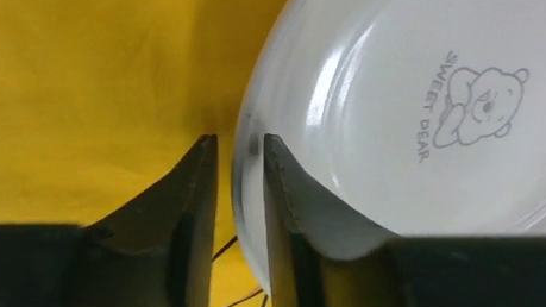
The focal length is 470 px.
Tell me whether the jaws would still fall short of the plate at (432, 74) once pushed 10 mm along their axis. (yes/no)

Yes.

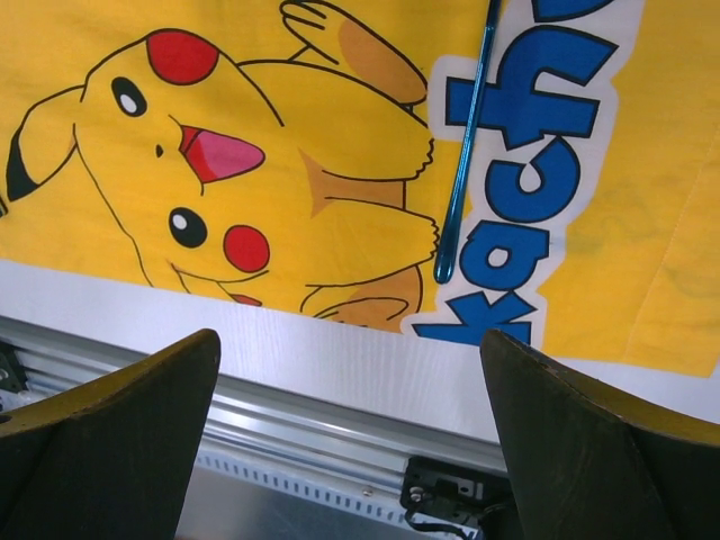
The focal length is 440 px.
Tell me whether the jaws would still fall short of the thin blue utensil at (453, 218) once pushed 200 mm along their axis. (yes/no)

No.

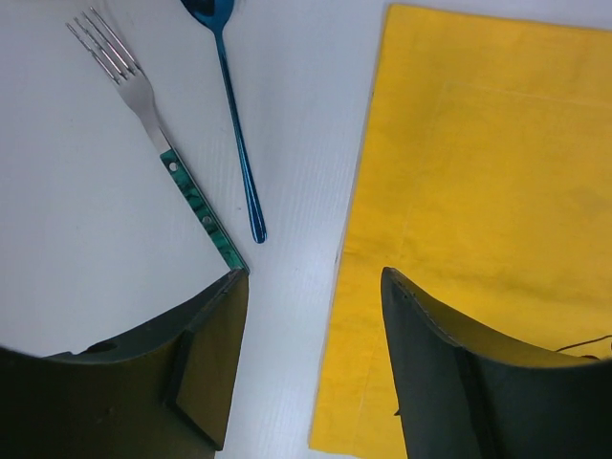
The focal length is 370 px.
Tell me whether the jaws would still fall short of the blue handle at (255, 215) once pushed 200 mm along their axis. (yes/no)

No.

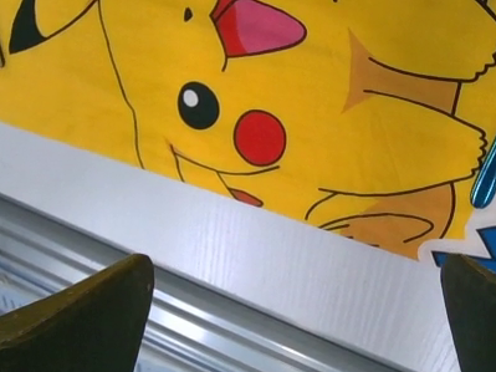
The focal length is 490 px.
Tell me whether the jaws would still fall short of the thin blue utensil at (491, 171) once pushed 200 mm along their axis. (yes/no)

No.

